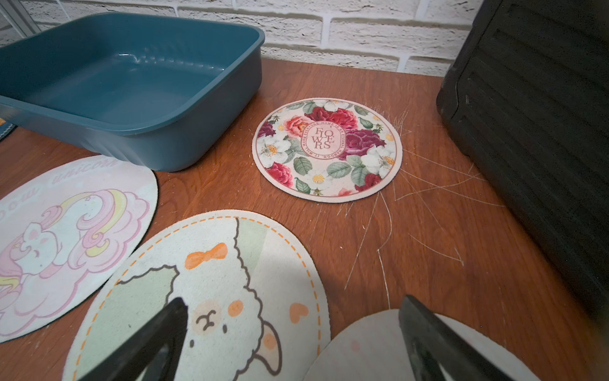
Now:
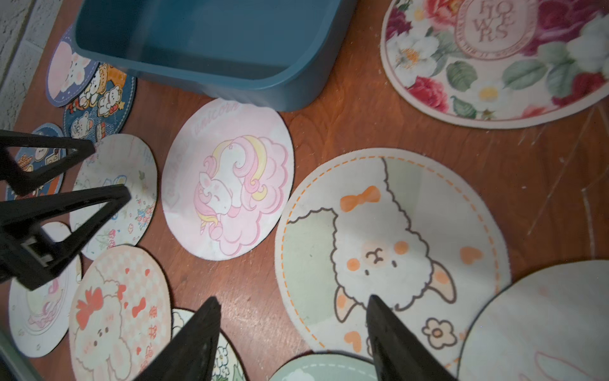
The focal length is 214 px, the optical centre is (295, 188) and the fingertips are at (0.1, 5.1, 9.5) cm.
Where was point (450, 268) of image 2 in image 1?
[279, 329]
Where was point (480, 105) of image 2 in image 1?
[313, 185]
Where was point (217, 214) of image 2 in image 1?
[23, 274]
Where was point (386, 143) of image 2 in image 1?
[243, 206]
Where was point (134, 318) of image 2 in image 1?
out of view
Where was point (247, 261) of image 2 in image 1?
[33, 343]
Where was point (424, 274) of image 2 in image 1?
[253, 339]
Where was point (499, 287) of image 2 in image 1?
[320, 347]
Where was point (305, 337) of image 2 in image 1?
out of view
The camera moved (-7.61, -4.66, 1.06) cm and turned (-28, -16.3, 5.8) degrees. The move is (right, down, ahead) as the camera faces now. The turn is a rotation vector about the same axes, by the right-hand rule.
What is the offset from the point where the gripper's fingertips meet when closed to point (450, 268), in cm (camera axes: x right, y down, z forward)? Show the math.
Same point in image 1: (279, 329)
Lens distortion: small
With the camera's turn undone = (279, 329) rotated by (28, 16.3, -5.8) degrees = (347, 207)
Disparity in x = 347 − 450 = -103 px
Pixels from centre = 347 − 295 = 52 px
Depth = (focal length × move right − pixels from centre × move ahead) / disparity = (214 × (-7.61) − 52 × 1.06) / (-103) = (-1628.54 − 55.12) / (-103) = -1683.66 / (-103) = 16.3 cm
Right of the camera ≈ 11.8 cm
Down from the camera ≈ 5.8 cm
Offset = (right, down, depth) − fingertips = (11.8, 5.8, 16.3) − (0.1, 5.1, 9.5) = (11.7, 0.7, 6.8) cm
Would closing now pinch that exact spot? no
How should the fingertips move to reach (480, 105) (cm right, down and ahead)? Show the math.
Same point in image 1: (313, 185)
Lens distortion: small
With the camera's turn undone = (313, 185) rotated by (28, 16.3, -5.8) degrees = (380, 59)
Disparity in x = 380 − 480 = -100 px
Pixels from centre = 380 − 295 = 85 px
Depth = (focal length × move right − pixels from centre × move ahead) / disparity = (214 × (-7.61) − 85 × 1.06) / (-100) = (-1628.54 − 90.1) / (-100) = -1718.64 / (-100) = 17.2 cm
Right of the camera ≈ 14.9 cm
Down from the camera ≈ -6.2 cm
Offset = (right, down, depth) − fingertips = (14.9, -6.2, 17.2) − (0.1, 5.1, 9.5) = (14.8, -11.3, 7.7) cm
Would closing now pinch that exact spot? no
